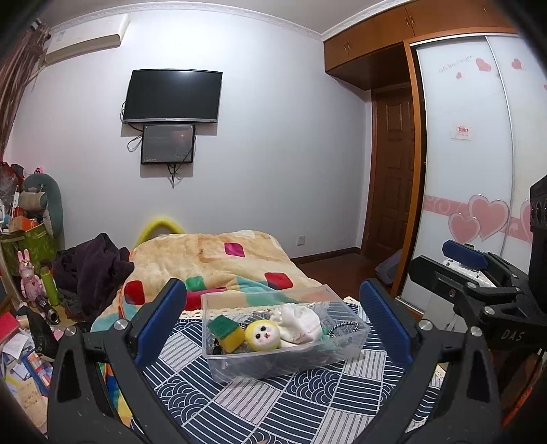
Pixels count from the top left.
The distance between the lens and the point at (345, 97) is 193.0 cm.
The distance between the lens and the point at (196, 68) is 125.3 cm.
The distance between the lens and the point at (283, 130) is 171.2 cm.
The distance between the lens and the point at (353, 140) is 209.6 cm.
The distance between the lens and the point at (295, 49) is 154.9 cm.
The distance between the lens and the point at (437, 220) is 102.8 cm.
